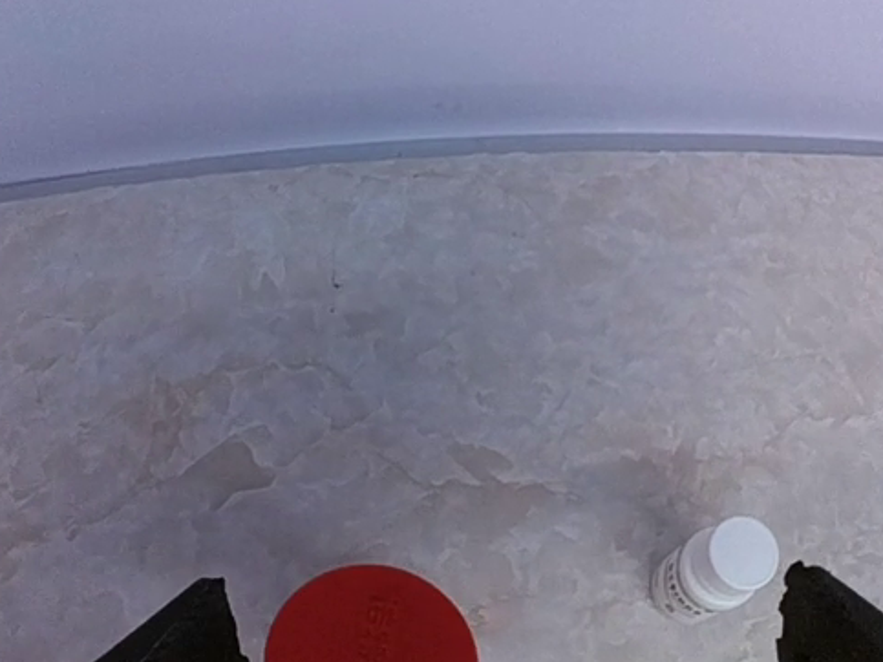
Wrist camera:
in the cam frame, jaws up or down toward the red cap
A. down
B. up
A.
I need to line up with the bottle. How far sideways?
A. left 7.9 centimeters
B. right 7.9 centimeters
B.
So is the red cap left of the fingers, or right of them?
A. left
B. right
A.
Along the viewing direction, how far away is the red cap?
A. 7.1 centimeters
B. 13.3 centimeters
B.
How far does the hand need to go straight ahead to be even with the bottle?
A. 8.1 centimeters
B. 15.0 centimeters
A.
